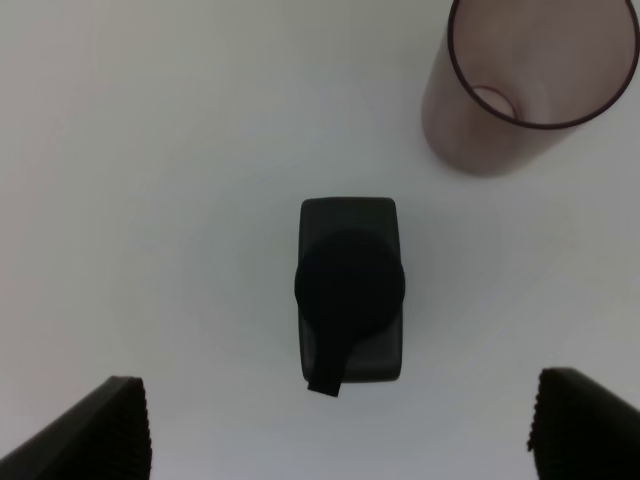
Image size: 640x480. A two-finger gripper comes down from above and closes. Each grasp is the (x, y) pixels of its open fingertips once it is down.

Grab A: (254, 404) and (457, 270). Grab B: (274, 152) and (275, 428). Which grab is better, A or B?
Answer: A

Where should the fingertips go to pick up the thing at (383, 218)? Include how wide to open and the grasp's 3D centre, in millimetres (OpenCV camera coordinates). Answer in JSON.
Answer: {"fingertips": [[263, 287], [429, 289]], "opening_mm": 53, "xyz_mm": [7, 14, 192]}

